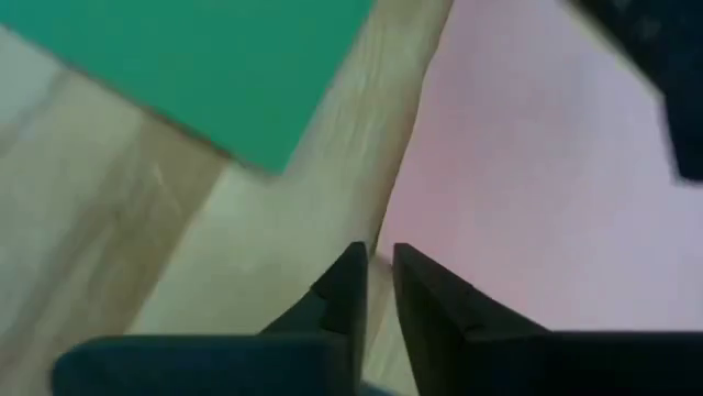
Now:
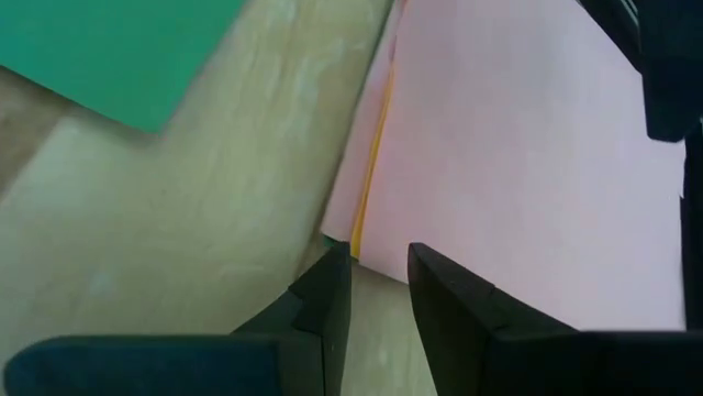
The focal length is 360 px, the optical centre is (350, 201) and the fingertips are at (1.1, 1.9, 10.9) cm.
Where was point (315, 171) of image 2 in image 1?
[375, 196]
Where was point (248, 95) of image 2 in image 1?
[334, 144]
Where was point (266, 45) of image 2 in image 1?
[346, 108]
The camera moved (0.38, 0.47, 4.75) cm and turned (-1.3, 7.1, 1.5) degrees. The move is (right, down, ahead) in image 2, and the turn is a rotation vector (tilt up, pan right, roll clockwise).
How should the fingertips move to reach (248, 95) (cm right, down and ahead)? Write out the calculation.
Match in image 1: (334, 144)
Lens distortion: small
With the camera's turn undone = (334, 144) rotated by (1.3, -7.1, -1.5) degrees = (287, 136)
Parallax in y = 136 − 95 = 41 px
Pixels from centre = 136 − 201 = -65 px
Depth = (focal length × move down − pixels from centre × move ahead) ÷ parallax = (360 × 0.47 − (-65) × 4.75) ÷ 41 = (169.2 − (-308.75)) ÷ 41 = 477.95 ÷ 41 = 11.7 cm
Right of the camera = (x − centre x) × depth ÷ focal length = (248 − 350) × 11.7 ÷ 360 = -3.3 cm
Down from the camera = (y − centre y) × depth ÷ focal length = (95 − 201) × 11.7 ÷ 360 = -3.4 cm
Offset = (right, down, depth) − fingertips = (-3.3, -3.4, 11.7) − (1.1, 1.9, 10.9) = (-4.4, -5.3, 0.8) cm
Would the fingertips close on that exact spot? no
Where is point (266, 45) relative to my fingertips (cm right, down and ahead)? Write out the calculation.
Match in image 1: (346, 108)
Lens distortion: small
With the camera's turn undone = (346, 108) rotated by (1.3, -7.1, -1.5) degrees = (298, 99)
Parallax in y = 99 − 45 = 54 px
Pixels from centre = 99 − 201 = -102 px
Depth = (focal length × move down − pixels from centre × move ahead) ÷ parallax = (360 × 0.47 − (-102) × 4.75) ÷ 54 = (169.2 − (-484.5)) ÷ 54 = 653.7 ÷ 54 = 12.1 cm
Right of the camera = (x − centre x) × depth ÷ focal length = (266 − 350) × 12.1 ÷ 360 = -2.8 cm
Down from the camera = (y − centre y) × depth ÷ focal length = (45 − 201) × 12.1 ÷ 360 = -5.2 cm
Offset = (right, down, depth) − fingertips = (-2.8, -5.2, 12.1) − (1.1, 1.9, 10.9) = (-3.9, -7.1, 1.2) cm
Would the fingertips close on that exact spot? no
